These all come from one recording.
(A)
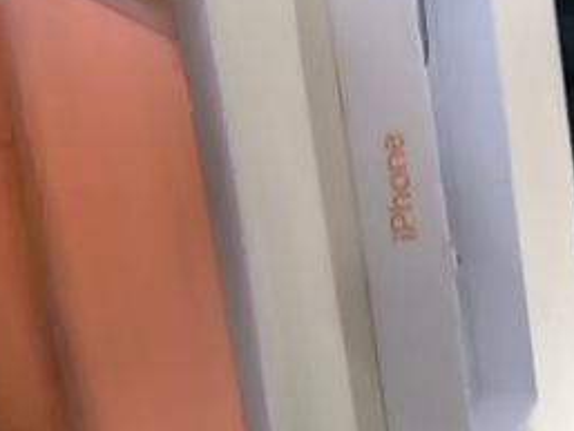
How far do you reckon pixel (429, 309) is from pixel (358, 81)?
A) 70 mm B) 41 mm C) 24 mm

A

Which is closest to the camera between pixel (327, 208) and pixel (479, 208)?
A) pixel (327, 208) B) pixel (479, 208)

A

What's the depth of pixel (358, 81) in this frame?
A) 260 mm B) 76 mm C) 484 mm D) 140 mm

A

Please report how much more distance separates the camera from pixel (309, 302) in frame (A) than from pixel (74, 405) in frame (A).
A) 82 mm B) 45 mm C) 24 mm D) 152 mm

D

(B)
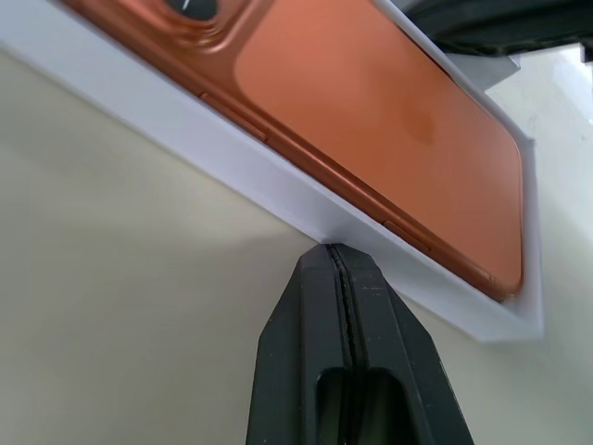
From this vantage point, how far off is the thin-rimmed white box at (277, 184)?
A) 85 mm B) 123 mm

A

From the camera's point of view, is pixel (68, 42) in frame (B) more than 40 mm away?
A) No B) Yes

B

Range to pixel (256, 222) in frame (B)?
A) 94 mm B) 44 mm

A

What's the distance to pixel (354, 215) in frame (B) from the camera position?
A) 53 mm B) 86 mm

B

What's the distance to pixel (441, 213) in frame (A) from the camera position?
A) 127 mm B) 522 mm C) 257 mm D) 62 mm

C

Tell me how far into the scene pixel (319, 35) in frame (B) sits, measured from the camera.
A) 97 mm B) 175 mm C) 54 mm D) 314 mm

A

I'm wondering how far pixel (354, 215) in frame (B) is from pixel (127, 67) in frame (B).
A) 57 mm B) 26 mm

A

